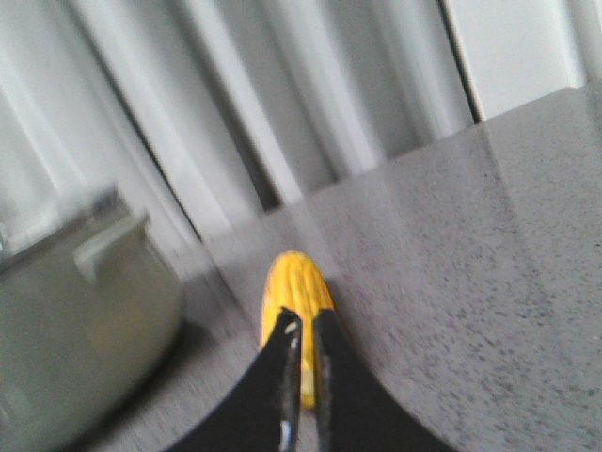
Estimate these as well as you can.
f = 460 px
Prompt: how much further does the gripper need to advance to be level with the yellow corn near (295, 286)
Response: 0.17 m

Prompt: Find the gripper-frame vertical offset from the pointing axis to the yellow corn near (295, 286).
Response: down: 0.08 m

